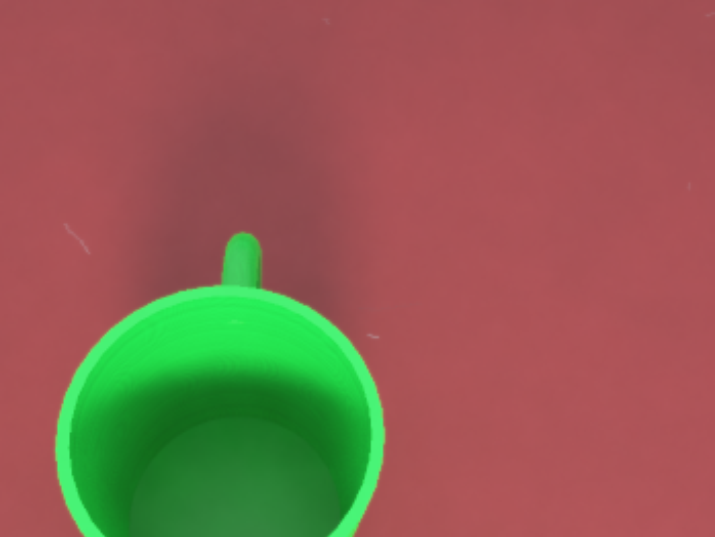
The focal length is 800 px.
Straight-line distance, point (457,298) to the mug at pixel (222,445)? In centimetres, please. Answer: 11.1
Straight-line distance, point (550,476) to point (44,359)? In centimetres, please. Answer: 19.1
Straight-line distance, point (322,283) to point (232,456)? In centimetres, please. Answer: 7.9
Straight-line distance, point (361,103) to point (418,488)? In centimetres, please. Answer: 17.8
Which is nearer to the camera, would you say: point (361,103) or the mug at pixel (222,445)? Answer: mug at pixel (222,445)
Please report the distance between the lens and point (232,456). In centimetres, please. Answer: 27.9
